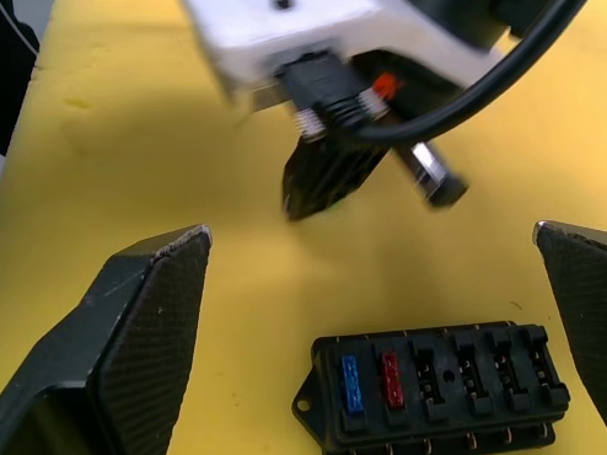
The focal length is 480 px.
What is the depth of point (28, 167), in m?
0.241
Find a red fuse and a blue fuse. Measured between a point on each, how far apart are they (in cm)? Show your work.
Red fuse: at (390, 374), depth ~ 18.0 cm
Blue fuse: at (354, 406), depth ~ 16.8 cm
Offset in the image plane ~ 1.6 cm
Depth offset = 18.0 - 16.8 = 1.2 cm
Straight-line distance = sqrt(offset in the image plane**2 + depth offset**2) = sqrt(1.6**2 + 1.2**2) = 2.0 cm
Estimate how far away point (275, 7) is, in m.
0.135
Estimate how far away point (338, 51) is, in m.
0.140
